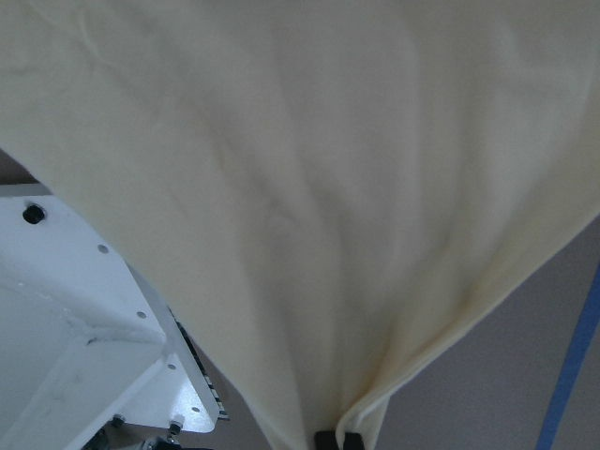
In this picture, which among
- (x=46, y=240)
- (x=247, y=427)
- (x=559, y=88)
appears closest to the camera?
(x=559, y=88)

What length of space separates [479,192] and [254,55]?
0.365ft

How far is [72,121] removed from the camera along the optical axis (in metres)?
0.206

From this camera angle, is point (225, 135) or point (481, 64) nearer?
point (481, 64)

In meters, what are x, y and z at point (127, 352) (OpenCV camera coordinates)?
(-0.134, 0.100, 0.336)

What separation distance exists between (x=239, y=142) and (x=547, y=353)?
21.9cm

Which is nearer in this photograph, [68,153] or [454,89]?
[454,89]

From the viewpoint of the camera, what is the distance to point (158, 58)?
0.634 feet

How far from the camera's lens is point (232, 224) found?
21.2 cm

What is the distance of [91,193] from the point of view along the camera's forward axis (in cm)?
20.9

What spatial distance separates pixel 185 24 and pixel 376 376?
162 mm

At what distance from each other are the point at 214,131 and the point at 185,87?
23 mm

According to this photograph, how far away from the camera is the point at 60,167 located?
20.9cm

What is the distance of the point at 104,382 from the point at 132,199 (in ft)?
0.598

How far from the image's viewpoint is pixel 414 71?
0.178 meters

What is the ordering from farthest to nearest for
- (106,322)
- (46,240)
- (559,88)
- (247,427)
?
(247,427)
(106,322)
(46,240)
(559,88)

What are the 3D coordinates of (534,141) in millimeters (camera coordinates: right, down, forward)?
(95, -34, 177)

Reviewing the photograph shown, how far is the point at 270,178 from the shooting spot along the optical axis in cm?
20.3

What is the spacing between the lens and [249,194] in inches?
8.20

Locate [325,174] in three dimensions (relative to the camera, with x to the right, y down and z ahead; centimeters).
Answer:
(1.1, -2.2, 19.7)

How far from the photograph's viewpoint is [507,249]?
184 millimetres

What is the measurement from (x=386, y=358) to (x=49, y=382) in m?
0.288

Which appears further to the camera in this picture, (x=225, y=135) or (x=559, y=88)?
(x=225, y=135)
